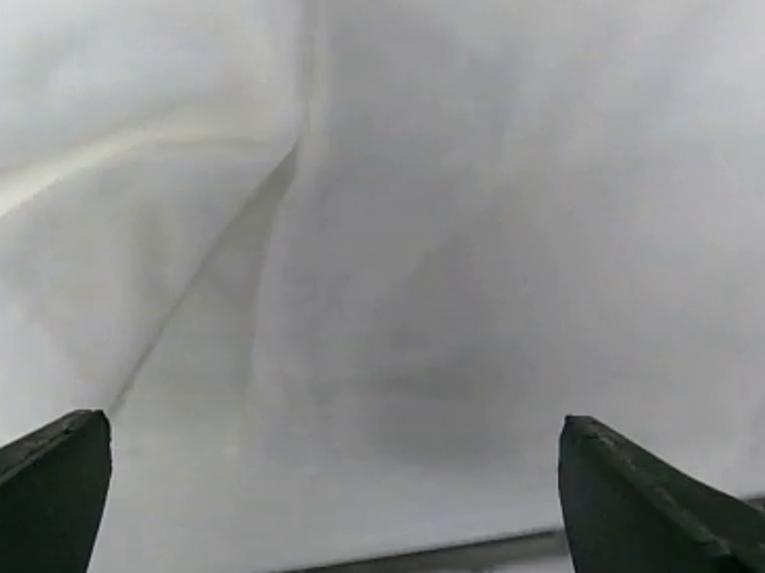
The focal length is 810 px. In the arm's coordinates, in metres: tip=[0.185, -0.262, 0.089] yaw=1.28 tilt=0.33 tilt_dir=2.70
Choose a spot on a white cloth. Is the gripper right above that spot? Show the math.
White cloth: at (358, 158)
Where the gripper would land: (325, 249)
Gap right in the image ≈ 0.008 m
Gap up in the image ≈ 0.024 m
Image right, in the arm's axes = (cos(yaw), sin(yaw)) = (cos(1.28), sin(1.28)) = (0.287, 0.958)
Image up, in the arm's axes = (-sin(yaw), cos(yaw)) = (-0.958, 0.287)
Move = gap right × image right + gap up × image up = 0.008 × (0.287, 0.958) + 0.024 × (-0.958, 0.287) = (-0.021, 0.015) m
New position = tip + move = (0.185, -0.262) + (-0.021, 0.015) = (0.164, -0.247) m
Distance to move = √((-0.021)² + 0.015²) = 0.026 m
Lined up (within 0.02 m)? 0.026 ≥ 0.02, so no
